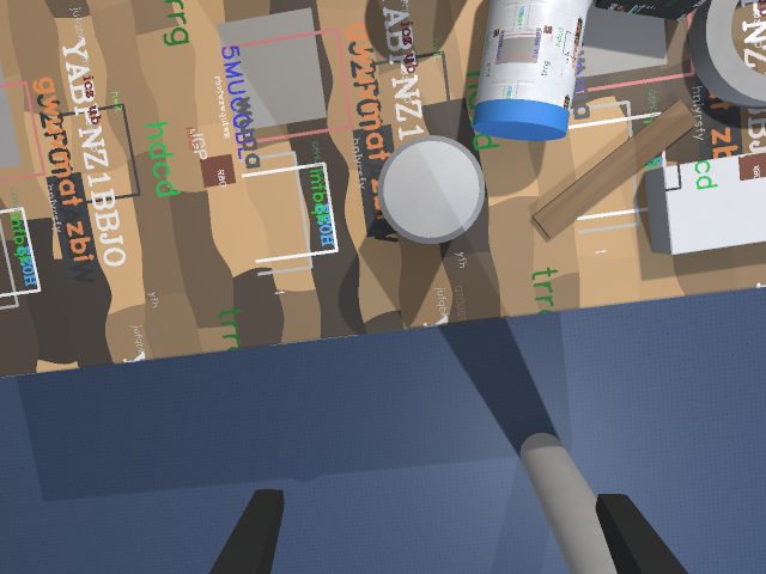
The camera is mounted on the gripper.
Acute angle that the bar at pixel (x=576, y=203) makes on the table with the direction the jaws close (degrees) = 39
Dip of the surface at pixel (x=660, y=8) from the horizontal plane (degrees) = 90
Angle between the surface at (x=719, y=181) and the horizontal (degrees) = 0
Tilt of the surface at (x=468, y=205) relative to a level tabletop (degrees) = 2
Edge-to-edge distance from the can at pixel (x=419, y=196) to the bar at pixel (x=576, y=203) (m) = 0.054
